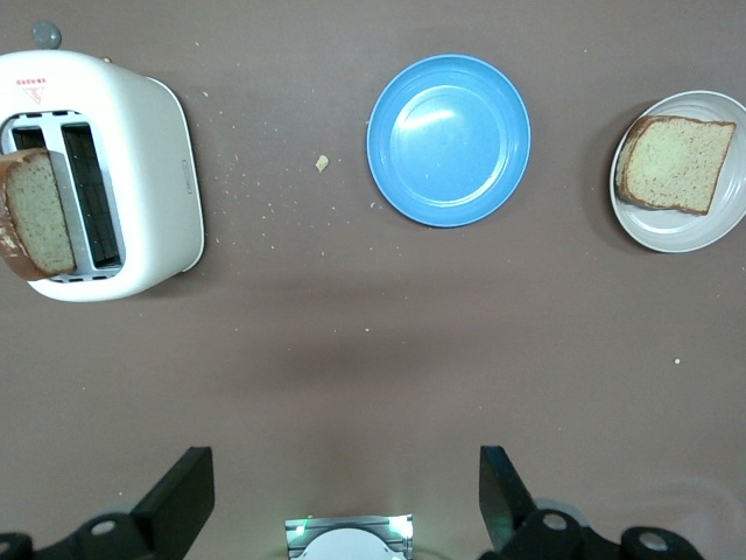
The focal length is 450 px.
Question: Going to the toaster and then back again, does the gripper move rightward first, in the camera's view?
Answer: no

Question: If the robot turns its camera a little to the right, does the toaster move toward the middle of the view?
Answer: no

